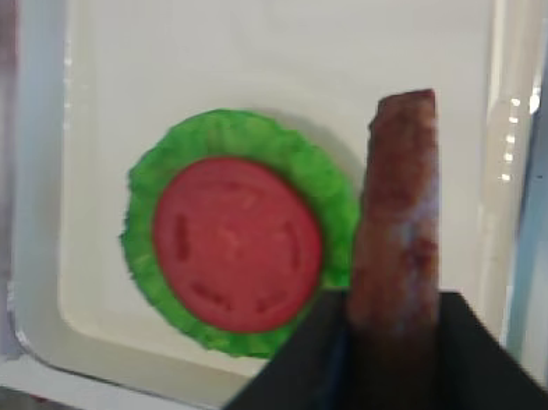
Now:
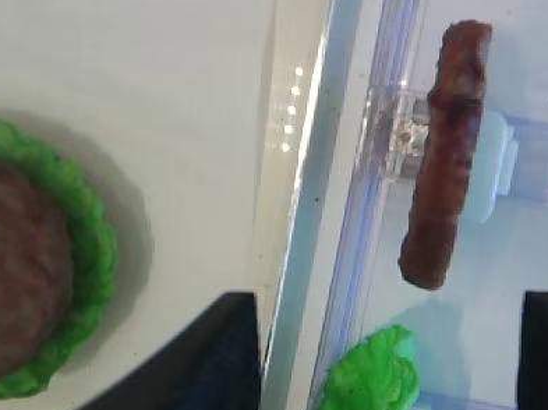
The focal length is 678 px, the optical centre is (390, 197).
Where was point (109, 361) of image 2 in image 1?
hidden
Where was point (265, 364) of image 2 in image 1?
[497, 336]
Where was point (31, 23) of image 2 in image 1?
[280, 33]
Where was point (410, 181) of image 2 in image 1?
out of view
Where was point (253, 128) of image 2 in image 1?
[478, 111]
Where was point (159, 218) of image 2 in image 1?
hidden
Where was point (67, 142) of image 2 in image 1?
[313, 137]
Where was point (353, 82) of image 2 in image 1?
out of view
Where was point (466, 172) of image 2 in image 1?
out of view
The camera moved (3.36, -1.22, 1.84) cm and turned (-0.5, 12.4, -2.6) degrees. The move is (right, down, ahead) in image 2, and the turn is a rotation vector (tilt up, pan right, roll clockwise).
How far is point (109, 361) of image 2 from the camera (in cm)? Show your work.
In image 1: hidden, so can't triangulate
Depth ≈ 31.2 cm
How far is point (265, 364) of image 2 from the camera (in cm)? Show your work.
In image 1: (497, 336)
Lens distortion: small
Without the rotation = (497, 336) rotated by (0.5, -12.4, 2.6) degrees = (343, 330)
Shift in x = 343 - 265 = 78 px
Pixels from centre = 343 - 390 = -47 px
Depth = (focal length * move right - pixels from centre * move ahead) / shift = (678 * 3.36 - (-47) * 1.84) / 78 = (2278.08 - (-86.48)) / 78 = 2364.56 / 78 = 30.3 cm
